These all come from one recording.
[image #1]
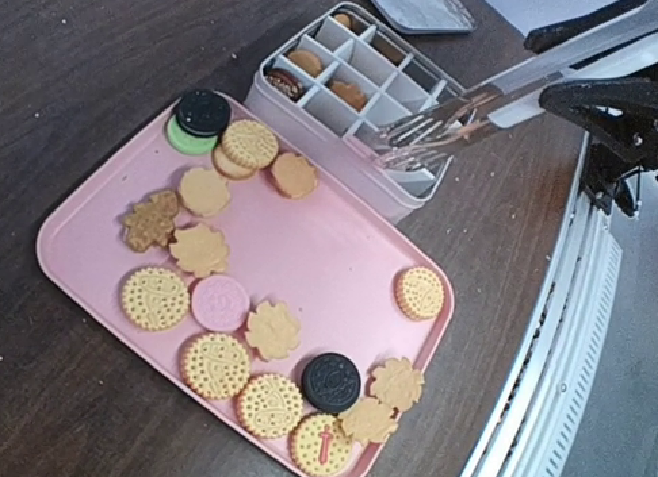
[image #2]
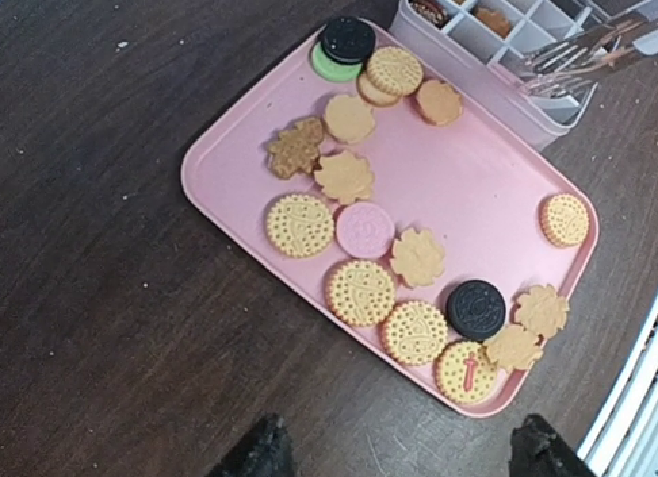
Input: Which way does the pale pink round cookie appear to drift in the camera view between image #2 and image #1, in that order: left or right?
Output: Left
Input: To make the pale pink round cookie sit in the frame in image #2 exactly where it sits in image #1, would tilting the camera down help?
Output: No
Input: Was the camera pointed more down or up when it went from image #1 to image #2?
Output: Down
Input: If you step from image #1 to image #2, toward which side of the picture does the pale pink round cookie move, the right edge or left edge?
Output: Right edge
